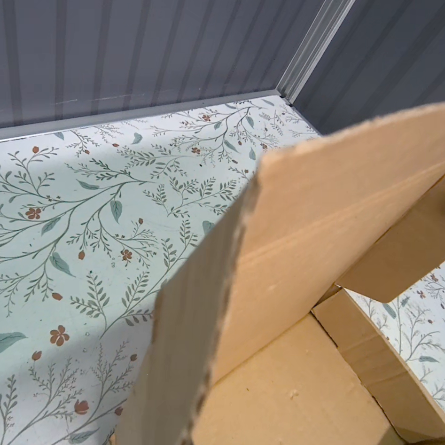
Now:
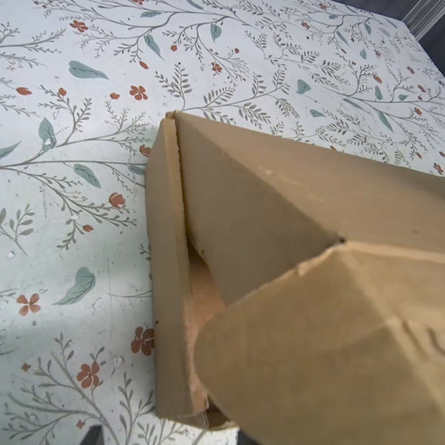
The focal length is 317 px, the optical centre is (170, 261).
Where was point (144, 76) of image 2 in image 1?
[60, 310]
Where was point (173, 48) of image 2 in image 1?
[81, 256]
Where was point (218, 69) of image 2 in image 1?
[128, 256]
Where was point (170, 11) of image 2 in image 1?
[69, 210]
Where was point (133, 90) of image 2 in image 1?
[54, 336]
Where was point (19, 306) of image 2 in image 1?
out of view
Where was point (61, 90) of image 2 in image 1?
out of view
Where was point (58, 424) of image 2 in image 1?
out of view
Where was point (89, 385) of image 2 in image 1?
out of view
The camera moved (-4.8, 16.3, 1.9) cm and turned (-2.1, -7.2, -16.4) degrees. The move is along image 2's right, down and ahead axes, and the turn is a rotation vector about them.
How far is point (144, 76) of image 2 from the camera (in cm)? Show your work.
Same point in image 1: (60, 310)
Lens distortion: small, but non-square pixels can throw off triangulation
Depth ~ 28.6 cm
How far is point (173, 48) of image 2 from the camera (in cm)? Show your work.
Same point in image 1: (81, 256)
Lens distortion: small, but non-square pixels can throw off triangulation
Depth ~ 31.8 cm
